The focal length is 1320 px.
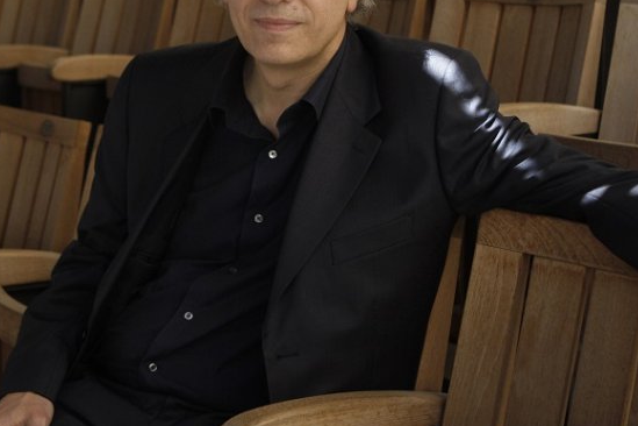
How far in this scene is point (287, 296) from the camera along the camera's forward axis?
1.51 metres

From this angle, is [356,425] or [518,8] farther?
[518,8]

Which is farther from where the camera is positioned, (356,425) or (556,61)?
(556,61)

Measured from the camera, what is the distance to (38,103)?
3.62m

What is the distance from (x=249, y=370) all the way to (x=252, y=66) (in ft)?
1.31

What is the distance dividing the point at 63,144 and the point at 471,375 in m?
1.21

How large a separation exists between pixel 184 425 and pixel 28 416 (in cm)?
19

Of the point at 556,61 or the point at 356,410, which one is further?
the point at 556,61

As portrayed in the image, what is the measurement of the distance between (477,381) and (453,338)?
0.65 metres

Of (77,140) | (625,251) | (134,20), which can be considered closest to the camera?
(625,251)

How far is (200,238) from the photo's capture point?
1660 mm

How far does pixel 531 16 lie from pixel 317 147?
3.50 ft

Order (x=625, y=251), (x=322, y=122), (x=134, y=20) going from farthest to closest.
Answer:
(x=134, y=20) > (x=322, y=122) > (x=625, y=251)

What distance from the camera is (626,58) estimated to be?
2.21 m

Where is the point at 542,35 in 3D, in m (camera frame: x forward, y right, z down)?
(2.46, 0.42, -0.33)

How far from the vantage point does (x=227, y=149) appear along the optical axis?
65.8 inches

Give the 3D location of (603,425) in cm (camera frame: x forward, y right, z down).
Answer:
(134, 29, 21)

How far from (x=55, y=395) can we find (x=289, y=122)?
444 millimetres

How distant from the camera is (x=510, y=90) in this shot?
250 cm

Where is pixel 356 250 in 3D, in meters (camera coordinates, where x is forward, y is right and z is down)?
(1.52, 0.04, 0.04)

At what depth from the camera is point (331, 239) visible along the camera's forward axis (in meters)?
1.52

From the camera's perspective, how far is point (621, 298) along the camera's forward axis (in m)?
1.35

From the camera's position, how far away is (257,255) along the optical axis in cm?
162
